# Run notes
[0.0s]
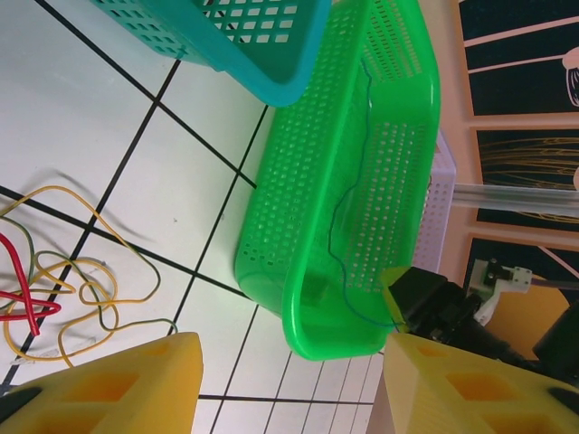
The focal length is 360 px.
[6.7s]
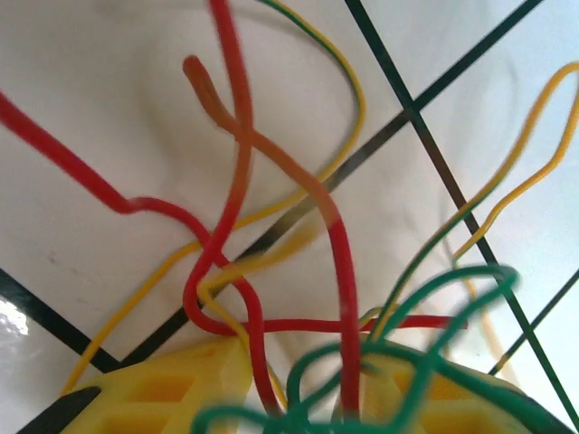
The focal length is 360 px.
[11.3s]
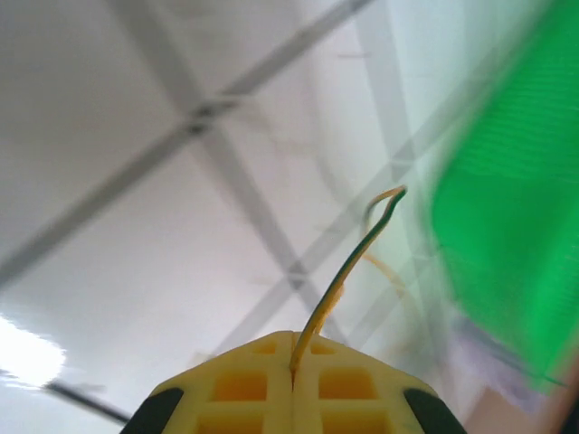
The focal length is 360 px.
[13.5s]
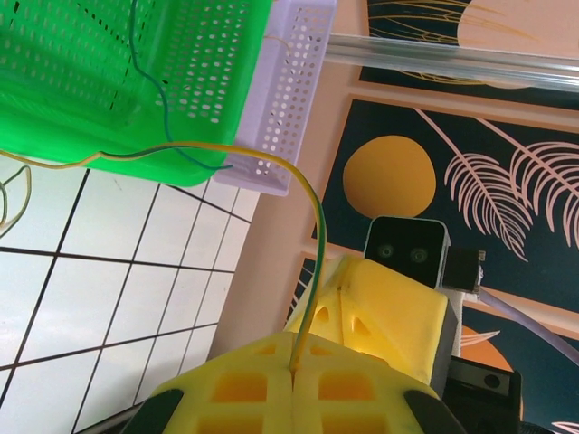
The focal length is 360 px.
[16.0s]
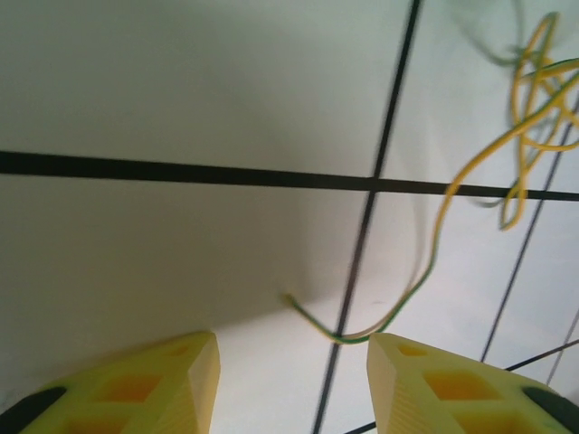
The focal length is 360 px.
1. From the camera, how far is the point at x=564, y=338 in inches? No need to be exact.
9 inches
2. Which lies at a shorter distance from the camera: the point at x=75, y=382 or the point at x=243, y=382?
the point at x=75, y=382
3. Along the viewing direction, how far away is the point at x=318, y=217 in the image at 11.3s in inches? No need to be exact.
7 inches
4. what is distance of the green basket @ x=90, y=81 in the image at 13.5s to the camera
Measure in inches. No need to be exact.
12 inches
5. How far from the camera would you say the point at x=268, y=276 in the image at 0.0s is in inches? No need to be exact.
12 inches
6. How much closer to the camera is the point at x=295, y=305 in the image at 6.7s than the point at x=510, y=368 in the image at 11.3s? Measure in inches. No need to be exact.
11 inches
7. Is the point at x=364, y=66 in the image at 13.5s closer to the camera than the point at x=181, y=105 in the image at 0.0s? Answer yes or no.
no
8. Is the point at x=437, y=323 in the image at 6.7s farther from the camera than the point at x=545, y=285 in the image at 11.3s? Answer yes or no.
no
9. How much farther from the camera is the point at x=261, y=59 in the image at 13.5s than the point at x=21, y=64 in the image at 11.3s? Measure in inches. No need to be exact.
19 inches
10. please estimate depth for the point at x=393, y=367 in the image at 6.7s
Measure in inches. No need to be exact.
3 inches
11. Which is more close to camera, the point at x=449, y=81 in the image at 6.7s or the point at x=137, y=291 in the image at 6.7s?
the point at x=137, y=291 in the image at 6.7s
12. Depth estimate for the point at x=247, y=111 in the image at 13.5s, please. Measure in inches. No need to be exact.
22 inches
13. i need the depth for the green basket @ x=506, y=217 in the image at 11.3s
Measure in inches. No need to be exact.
8 inches
